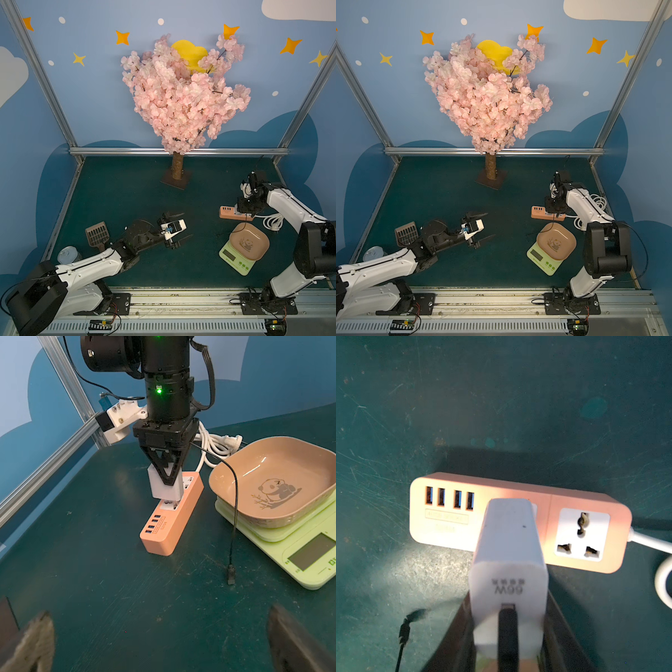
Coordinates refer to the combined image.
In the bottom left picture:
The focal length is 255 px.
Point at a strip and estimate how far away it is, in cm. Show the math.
Location: (164, 537)
Edges: (158, 504), (188, 519)
Size in pixels = sqrt((188 - 158)^2 + (519 - 504)^2) = 34 px
Actual size: about 5.3 cm
Depth = focal length * actual size / size in pixels = 255 * 5.3 / 34 = 39.8 cm
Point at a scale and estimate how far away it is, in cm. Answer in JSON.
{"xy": [312, 535], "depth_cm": 29.7}
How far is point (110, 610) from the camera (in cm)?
34.2
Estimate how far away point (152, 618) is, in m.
0.31
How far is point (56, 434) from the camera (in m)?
0.71
